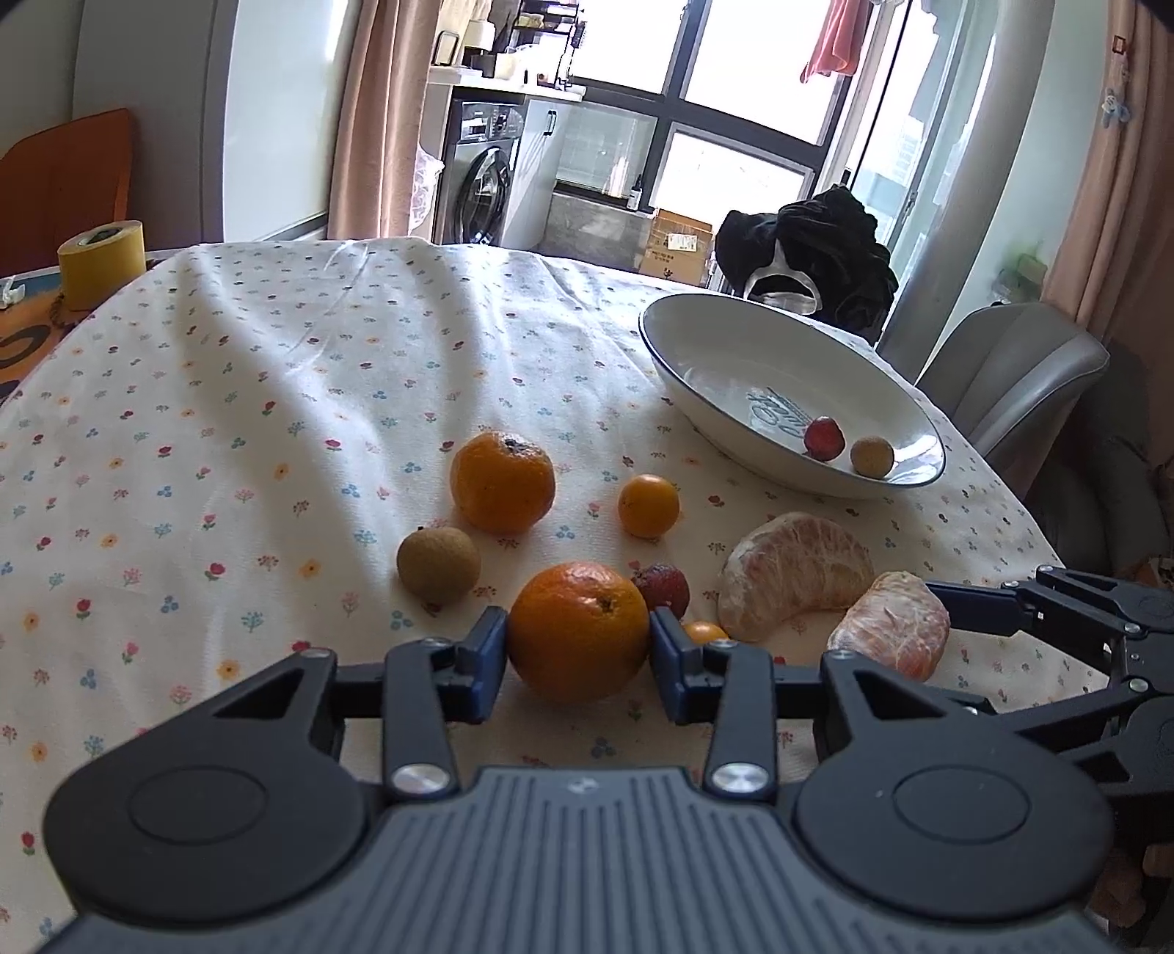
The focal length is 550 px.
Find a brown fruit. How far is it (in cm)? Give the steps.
Location: (438, 561)
Edges: (397, 569), (480, 564)
Span in the image = √((480 − 397)² + (569 − 564)²) = 83 px
True span ≈ 2.7 cm
Depth = focal length × true span ÷ span in the image = 550 × 2.7 ÷ 83 = 17.9 cm
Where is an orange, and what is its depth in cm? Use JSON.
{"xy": [577, 627], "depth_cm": 13.0}
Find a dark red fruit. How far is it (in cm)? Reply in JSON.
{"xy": [662, 584], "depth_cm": 17.8}
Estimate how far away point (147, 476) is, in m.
0.18
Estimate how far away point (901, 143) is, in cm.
149.6
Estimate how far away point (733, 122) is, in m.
2.14
